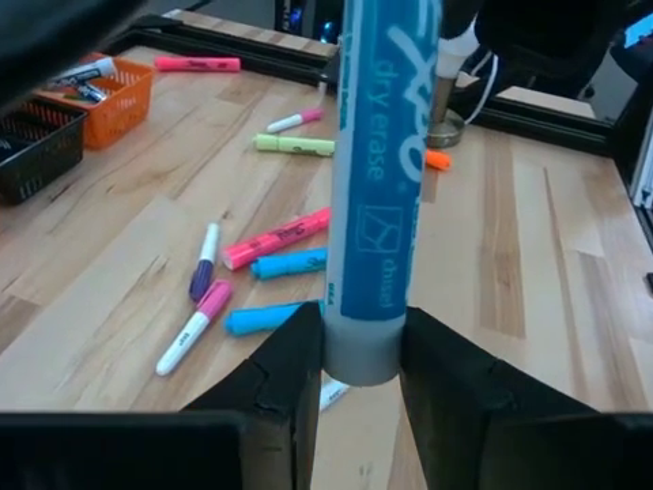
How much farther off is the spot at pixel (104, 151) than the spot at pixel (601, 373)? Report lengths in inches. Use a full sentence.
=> The depth gap between the spot at pixel (601, 373) and the farther spot at pixel (104, 151) is 5.0 inches.
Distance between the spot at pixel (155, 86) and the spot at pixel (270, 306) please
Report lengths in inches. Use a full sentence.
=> As the crow flies, the spot at pixel (155, 86) to the spot at pixel (270, 306) is 16.4 inches.
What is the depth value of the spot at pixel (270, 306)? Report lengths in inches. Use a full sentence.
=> From the lens, the spot at pixel (270, 306) is about 12.8 inches away.
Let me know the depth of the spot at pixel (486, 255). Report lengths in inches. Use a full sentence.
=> Measured from the camera, the spot at pixel (486, 255) is 16.8 inches away.
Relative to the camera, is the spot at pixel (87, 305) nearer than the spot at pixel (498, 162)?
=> yes
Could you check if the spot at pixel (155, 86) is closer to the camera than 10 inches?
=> no
